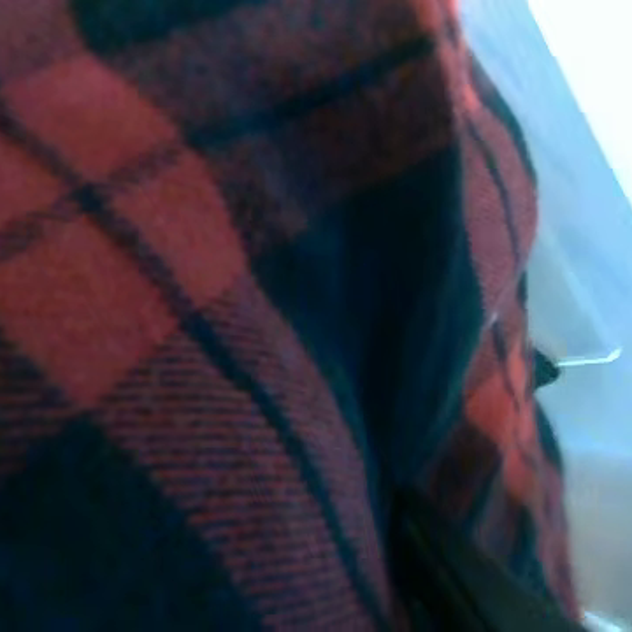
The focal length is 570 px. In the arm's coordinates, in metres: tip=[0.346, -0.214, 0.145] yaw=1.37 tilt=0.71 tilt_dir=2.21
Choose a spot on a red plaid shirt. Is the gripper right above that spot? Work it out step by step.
Red plaid shirt: pixel (37, 316)
Going straight down, the gripper lands at: (245, 518)
Offset right in the image ~ -0.038 m
Offset up in the image ~ 0.032 m
Image right, in the arm's axes = (cos(yaw), sin(yaw)) = (cos(1.37), sin(1.37)) = (0.199, 0.980)
Image up, in the arm's axes = (-sin(yaw), cos(yaw)) = (-0.980, 0.199)
Move = offset right * image right + offset up * image up = -0.038 * (0.199, 0.980) + 0.032 * (-0.980, 0.199) = (-0.039, -0.031) m
Target = tip + move = (0.346, -0.214) + (-0.039, -0.031) = (0.307, -0.245) m
Length of the move = sqrt((-0.039)**2 + (-0.031)**2) = 0.050 m
Lined up (within 0.02 m)? 0.050 >= 0.02, so no
